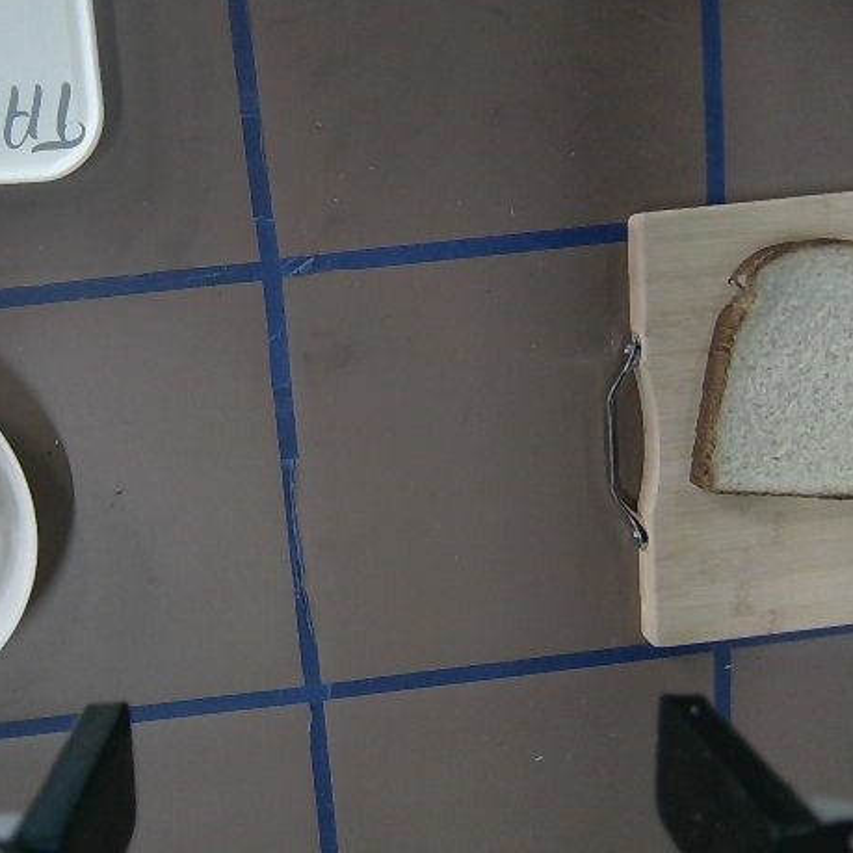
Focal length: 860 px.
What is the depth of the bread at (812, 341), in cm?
44.7
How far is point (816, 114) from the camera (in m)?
0.452
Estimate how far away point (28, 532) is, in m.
0.444
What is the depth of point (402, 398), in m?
0.465
